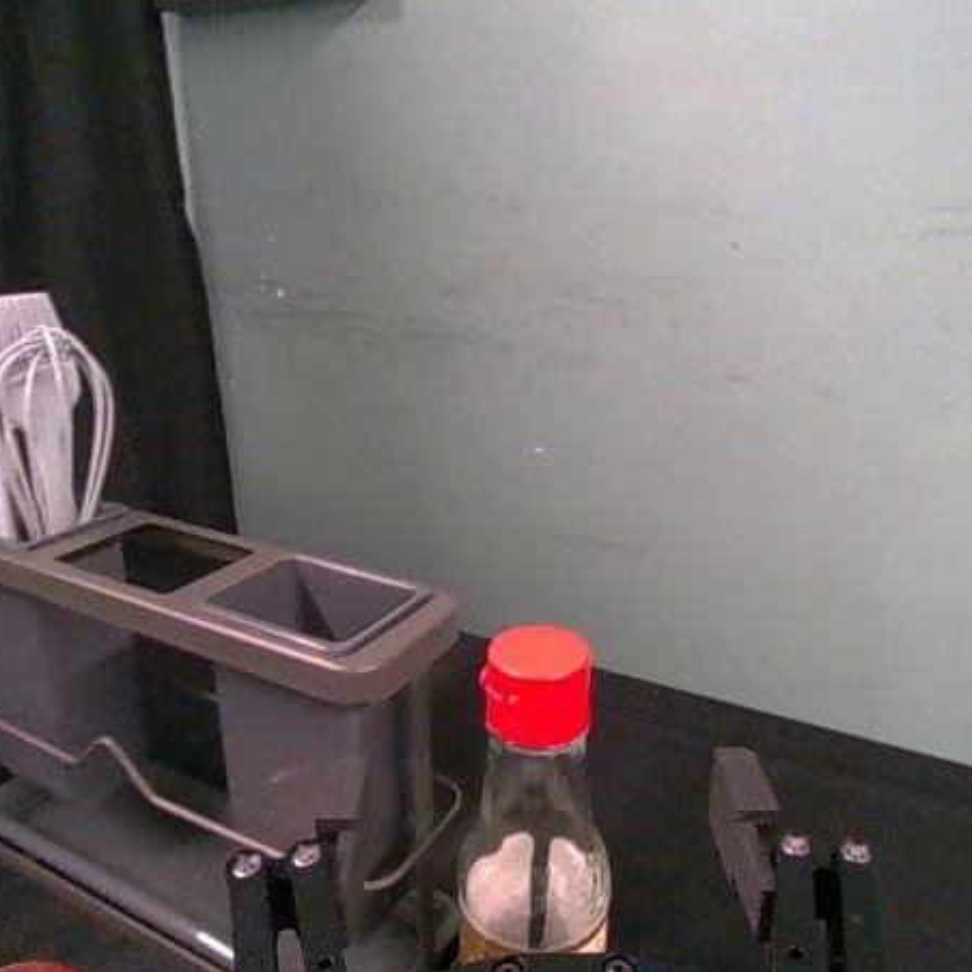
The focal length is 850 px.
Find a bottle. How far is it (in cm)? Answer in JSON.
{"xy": [535, 863], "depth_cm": 24.2}
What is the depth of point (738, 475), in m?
0.780
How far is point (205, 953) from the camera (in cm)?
33.1
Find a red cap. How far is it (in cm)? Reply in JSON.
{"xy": [535, 679], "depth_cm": 22.3}
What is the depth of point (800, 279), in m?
0.708
